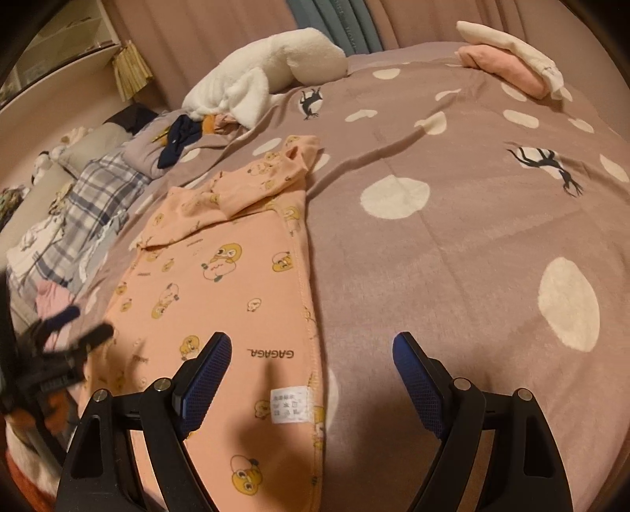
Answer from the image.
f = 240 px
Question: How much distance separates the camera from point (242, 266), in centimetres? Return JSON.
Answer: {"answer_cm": 21.8}

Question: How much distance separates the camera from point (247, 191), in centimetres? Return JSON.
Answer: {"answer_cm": 25.6}

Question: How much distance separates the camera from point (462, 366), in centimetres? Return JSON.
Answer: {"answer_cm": 10.2}

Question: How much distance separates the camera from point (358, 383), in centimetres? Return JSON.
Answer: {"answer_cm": 12.0}

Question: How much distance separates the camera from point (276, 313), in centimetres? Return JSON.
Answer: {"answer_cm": 16.9}

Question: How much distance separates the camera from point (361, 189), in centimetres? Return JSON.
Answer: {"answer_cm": 23.2}

